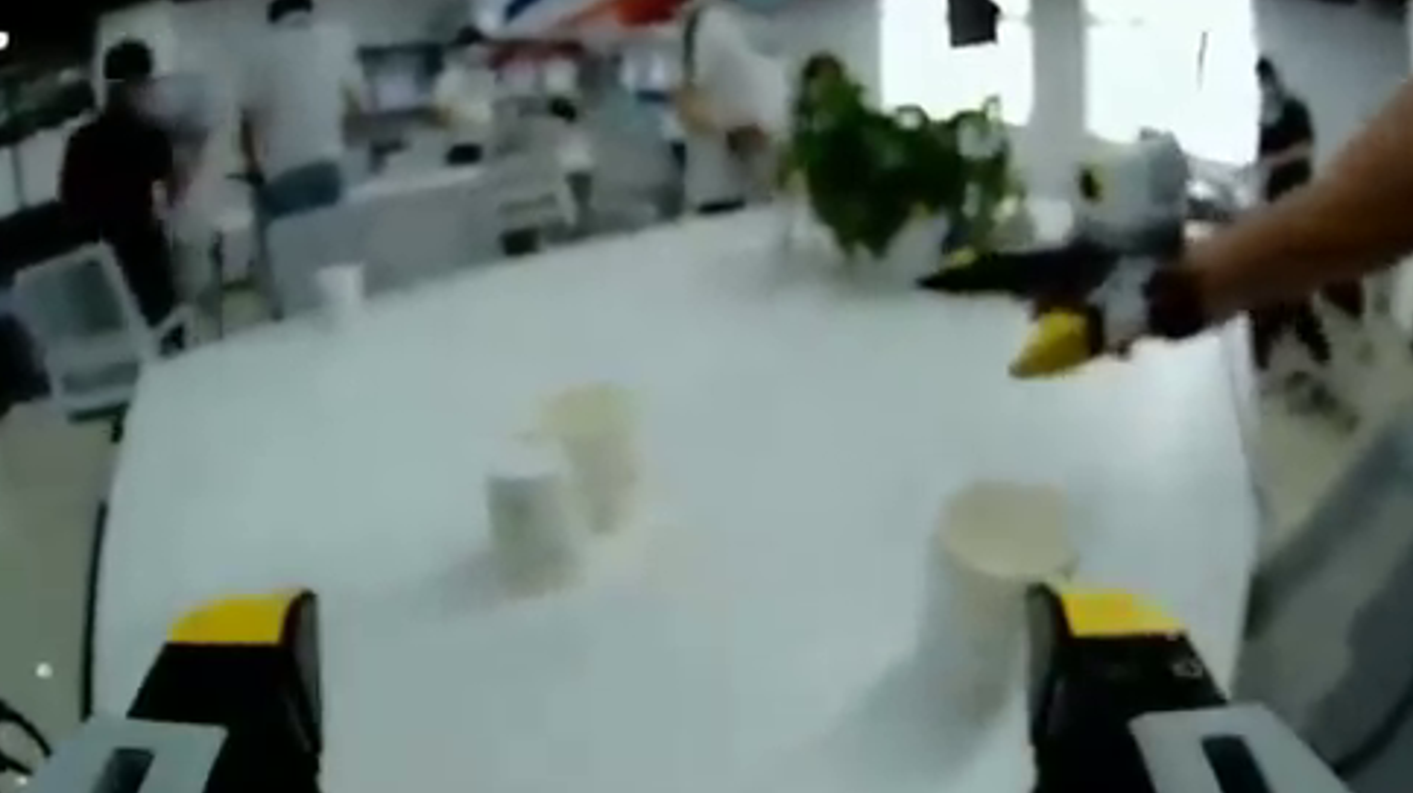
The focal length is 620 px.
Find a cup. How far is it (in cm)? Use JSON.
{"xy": [583, 416], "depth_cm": 42.7}
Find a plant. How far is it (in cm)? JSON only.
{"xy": [876, 168], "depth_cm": 79.2}
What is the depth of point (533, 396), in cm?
64.0
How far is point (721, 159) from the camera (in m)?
1.724
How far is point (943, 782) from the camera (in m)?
0.213
